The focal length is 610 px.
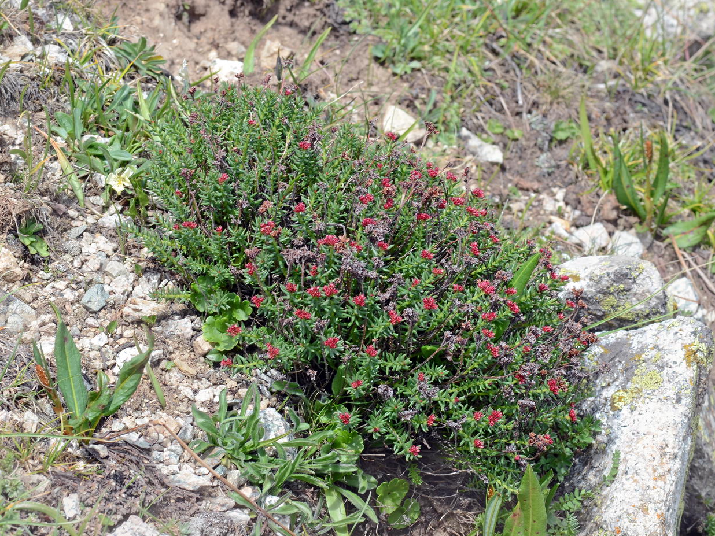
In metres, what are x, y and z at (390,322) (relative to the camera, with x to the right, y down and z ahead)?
(0.16, 0.26, 2.86)

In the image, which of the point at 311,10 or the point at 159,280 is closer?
the point at 159,280

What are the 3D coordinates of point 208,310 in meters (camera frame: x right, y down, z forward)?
(-0.80, 0.23, 3.26)

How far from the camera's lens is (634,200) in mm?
5079

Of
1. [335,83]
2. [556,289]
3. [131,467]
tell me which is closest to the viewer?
[131,467]

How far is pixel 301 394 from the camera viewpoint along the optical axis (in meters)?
3.15

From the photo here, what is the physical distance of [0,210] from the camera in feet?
10.7

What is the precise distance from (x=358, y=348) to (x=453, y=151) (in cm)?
268

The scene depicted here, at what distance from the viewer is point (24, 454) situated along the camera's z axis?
8.30 feet

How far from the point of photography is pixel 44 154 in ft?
11.8

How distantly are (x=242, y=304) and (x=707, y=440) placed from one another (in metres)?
3.20

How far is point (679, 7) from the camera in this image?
6799 millimetres

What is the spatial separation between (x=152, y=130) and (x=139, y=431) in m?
1.81

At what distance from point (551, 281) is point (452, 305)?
2.07 feet

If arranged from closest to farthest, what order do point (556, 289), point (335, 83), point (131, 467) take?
point (131, 467)
point (556, 289)
point (335, 83)

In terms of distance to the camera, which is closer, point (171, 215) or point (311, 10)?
point (171, 215)

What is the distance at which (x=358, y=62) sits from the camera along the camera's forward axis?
532 centimetres

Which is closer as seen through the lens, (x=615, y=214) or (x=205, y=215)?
(x=205, y=215)

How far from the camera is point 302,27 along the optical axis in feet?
17.5

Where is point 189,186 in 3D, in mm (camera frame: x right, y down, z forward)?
(-901, -437, 3245)

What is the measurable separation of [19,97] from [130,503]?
8.58 ft

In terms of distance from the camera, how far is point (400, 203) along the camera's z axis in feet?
10.8

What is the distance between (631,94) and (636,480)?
4.08 m
